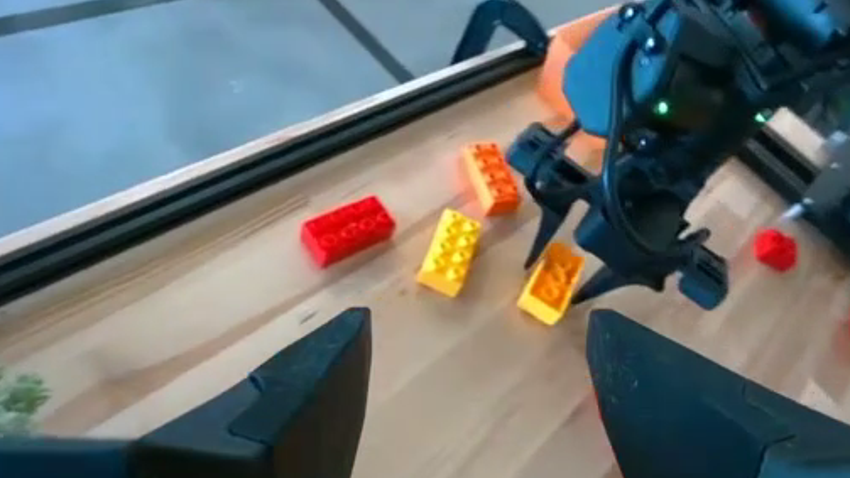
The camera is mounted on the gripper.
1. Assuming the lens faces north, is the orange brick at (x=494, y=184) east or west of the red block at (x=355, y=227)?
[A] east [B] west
A
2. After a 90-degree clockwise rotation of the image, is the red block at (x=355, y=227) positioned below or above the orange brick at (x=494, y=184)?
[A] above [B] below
A
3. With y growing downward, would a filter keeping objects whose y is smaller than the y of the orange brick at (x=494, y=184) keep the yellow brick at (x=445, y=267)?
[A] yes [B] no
B
